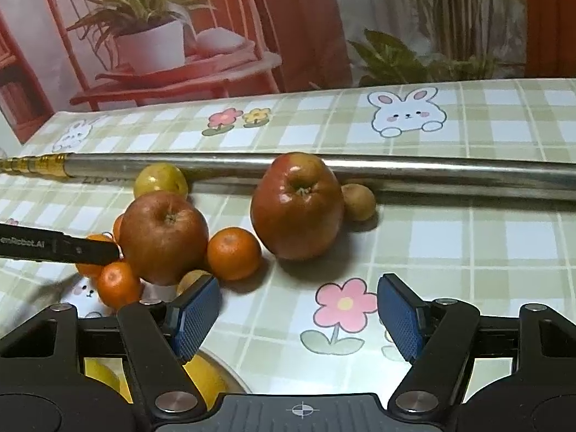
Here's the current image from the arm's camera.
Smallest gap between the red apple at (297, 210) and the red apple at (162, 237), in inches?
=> 1.3
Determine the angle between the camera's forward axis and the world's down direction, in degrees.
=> 46
